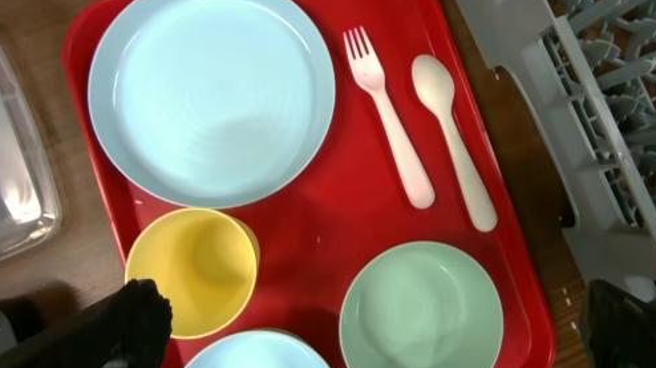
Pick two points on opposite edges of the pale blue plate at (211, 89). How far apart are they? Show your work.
Physical span ≈ 18.5 cm
Edge pixels: (88, 91), (335, 91)
Span in pixels = 335 − 88 = 247 px
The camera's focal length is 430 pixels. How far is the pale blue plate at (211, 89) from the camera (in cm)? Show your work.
Distance from the camera = focal length × physical span / span in pixels = 430 × 18.5 / 247 = 32.2 cm
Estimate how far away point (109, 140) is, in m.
0.32
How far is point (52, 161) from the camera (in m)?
0.33
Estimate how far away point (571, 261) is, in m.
0.37
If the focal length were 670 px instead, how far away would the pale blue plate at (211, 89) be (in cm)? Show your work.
Distance from the camera = focal length × physical span / span in pixels = 670 × 18.5 / 247 = 50.2 cm
